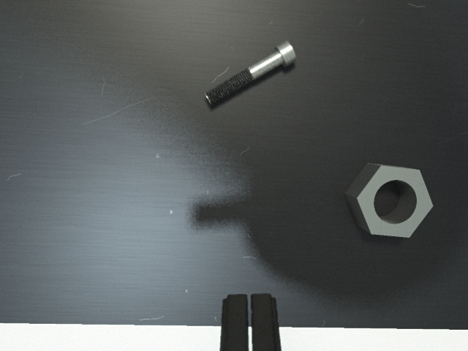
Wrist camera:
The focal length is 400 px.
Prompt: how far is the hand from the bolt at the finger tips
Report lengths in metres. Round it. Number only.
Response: 0.13

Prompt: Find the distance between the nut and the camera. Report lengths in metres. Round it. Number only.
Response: 0.23

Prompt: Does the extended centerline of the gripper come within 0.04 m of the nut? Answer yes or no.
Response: No.

